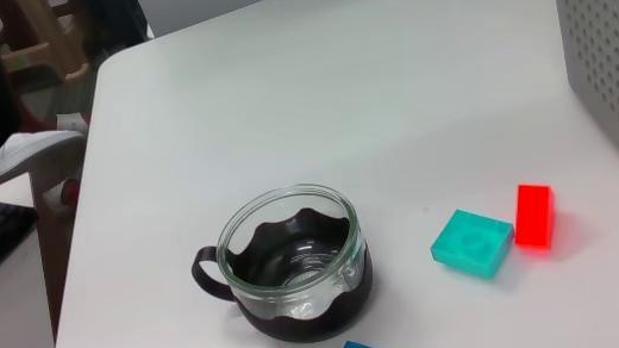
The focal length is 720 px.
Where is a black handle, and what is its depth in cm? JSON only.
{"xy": [220, 291], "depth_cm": 39.3}
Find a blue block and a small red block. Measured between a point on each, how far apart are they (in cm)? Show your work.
Blue block: at (473, 243), depth ≈ 37.0 cm
Small red block: at (536, 198), depth ≈ 37.1 cm
Offset in the image plane ≈ 4.0 cm
Depth offset = 37.1 - 37.0 = 0.1 cm
Distance = sqrt(offset in the image plane^2 + depth offset^2) = sqrt(4.0^2 + 0.1^2) = 4.0 cm
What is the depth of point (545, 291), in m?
0.35
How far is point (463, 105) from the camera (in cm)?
48.5
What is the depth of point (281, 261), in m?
0.40
